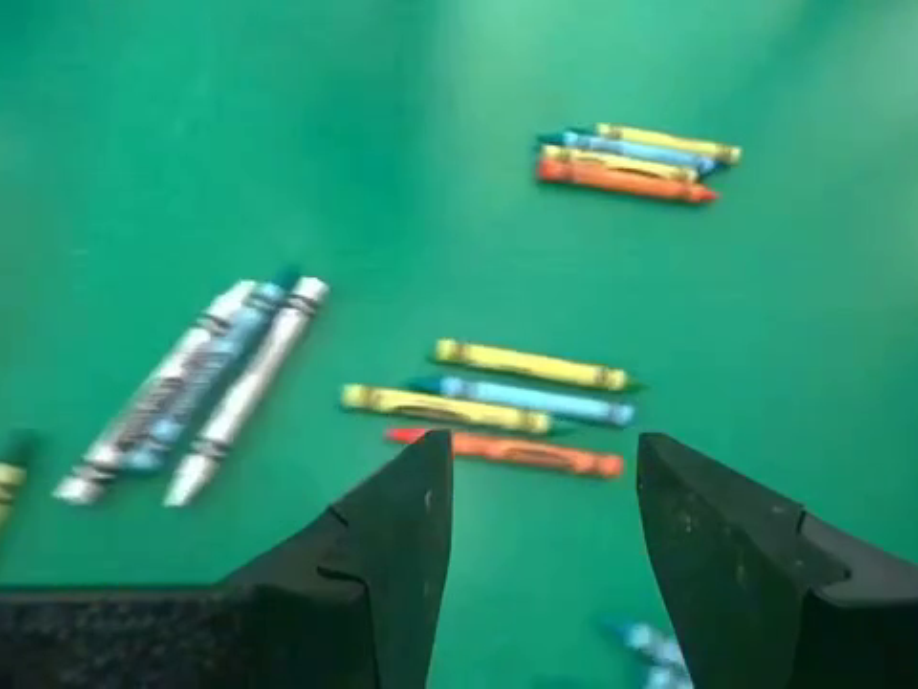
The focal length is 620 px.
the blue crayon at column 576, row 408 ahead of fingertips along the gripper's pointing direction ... 5.1 inches.
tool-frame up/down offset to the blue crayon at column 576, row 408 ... Down by 2.0 inches.
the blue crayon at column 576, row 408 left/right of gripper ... Right.
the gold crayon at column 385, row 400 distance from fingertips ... 5.2 inches.
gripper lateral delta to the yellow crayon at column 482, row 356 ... Left by 0.5 inches.
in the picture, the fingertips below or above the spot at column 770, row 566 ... Above.
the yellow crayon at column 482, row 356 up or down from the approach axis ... Down.
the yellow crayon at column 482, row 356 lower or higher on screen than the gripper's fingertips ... Higher.
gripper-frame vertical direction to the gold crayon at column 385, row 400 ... Down.
